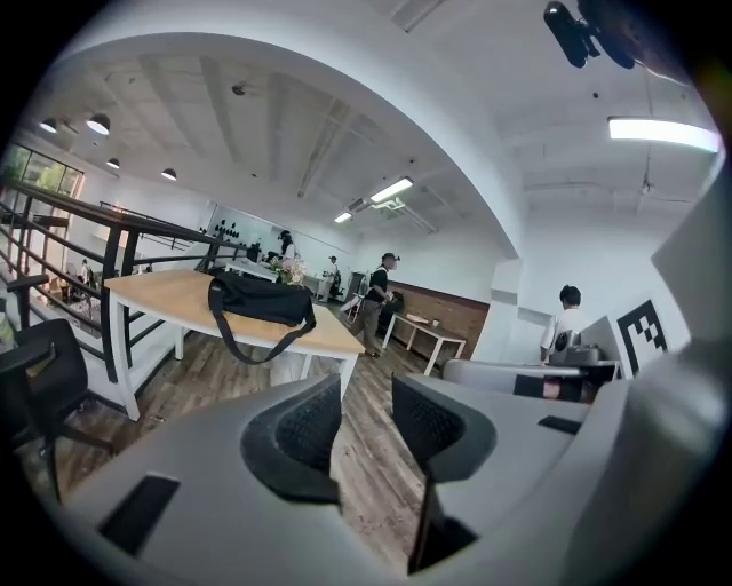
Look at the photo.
Does the bag located at column 262, row 301 sit beyond the 0.29 m mark from the camera? Return a boolean.
true
Does the spot at column 430, row 243 sit beyond the 2 m mark from the camera? Return a boolean.
true
Does the spot at column 260, row 206 sit beyond the 8 m mark from the camera? Return a boolean.
false
Does the spot at column 423, row 230 sit beyond the 7 m mark from the camera? Return a boolean.
false
